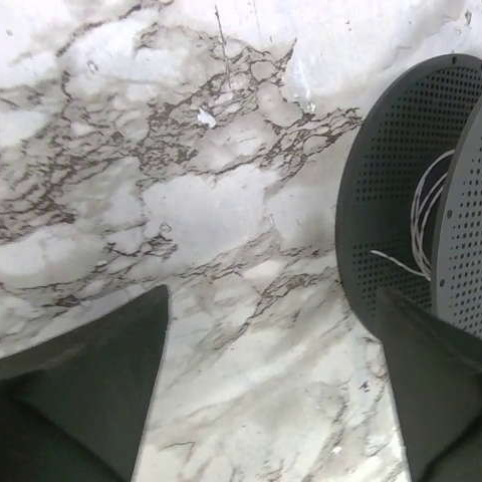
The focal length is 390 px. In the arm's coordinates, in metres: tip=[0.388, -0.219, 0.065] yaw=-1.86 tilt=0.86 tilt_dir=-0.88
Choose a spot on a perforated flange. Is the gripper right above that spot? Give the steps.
Perforated flange: at (415, 123)
Where the gripper would land: (222, 269)
Gap right in the picture ≈ 0.119 m
Gap up in the picture ≈ 0.074 m
Picture right, in the arm's axes = (cos(yaw), sin(yaw)) = (cos(-1.86), sin(-1.86)) = (-0.285, -0.958)
Picture up, in the arm's axes = (-sin(yaw), cos(yaw)) = (0.958, -0.285)
Move = gap right × picture right + gap up × picture up = 0.119 × (-0.285, -0.958) + 0.074 × (0.958, -0.285) = (0.037, -0.135) m
New position = tip + move = (0.388, -0.219) + (0.037, -0.135) = (0.425, -0.354) m
Distance to move = √(0.037² + (-0.135)²) = 0.140 m
Lined up (within 0.02 m)? 0.140 ≥ 0.02, so no
